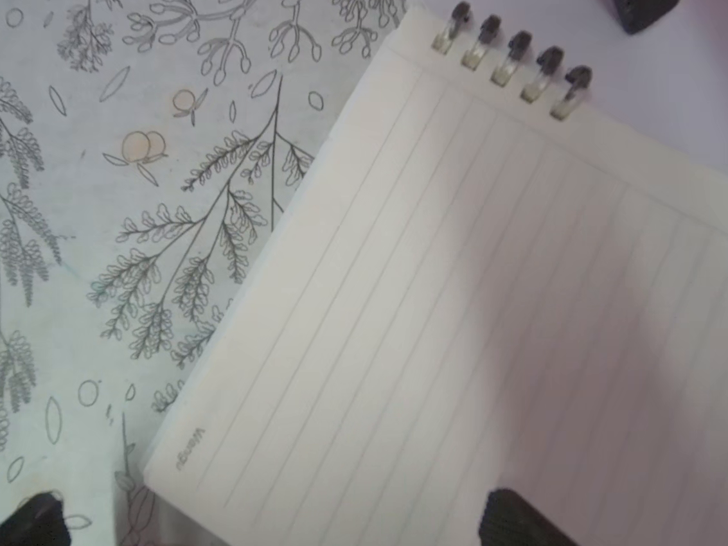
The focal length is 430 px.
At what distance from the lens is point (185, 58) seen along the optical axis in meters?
0.131

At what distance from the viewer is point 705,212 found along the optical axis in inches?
6.07

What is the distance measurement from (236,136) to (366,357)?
74mm

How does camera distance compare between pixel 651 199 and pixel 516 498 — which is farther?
pixel 651 199

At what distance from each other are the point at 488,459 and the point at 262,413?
0.062 meters

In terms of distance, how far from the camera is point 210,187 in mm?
124

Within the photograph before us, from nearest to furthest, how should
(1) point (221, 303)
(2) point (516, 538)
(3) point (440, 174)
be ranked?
(2) point (516, 538) → (1) point (221, 303) → (3) point (440, 174)

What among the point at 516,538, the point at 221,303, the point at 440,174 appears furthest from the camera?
the point at 440,174

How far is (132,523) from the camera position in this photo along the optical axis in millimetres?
104

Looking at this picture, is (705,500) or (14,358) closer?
(14,358)

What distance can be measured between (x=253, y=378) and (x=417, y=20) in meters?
0.119

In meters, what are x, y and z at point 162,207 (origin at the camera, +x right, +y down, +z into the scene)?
(-0.061, -0.019, 0.120)

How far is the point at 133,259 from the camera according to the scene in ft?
0.379

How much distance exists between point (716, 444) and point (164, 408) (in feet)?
0.494

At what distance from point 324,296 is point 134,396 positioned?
0.196ft

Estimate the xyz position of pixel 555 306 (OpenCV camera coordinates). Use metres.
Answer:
(0.053, 0.009, 0.139)

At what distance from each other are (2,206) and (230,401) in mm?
88

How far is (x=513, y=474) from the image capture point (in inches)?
5.01

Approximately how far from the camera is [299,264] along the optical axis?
4.95 inches

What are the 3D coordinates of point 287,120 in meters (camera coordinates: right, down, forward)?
(-0.025, -0.045, 0.133)

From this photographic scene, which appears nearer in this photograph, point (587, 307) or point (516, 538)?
point (516, 538)

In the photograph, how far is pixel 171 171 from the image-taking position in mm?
123

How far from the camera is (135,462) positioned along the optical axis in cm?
10.6
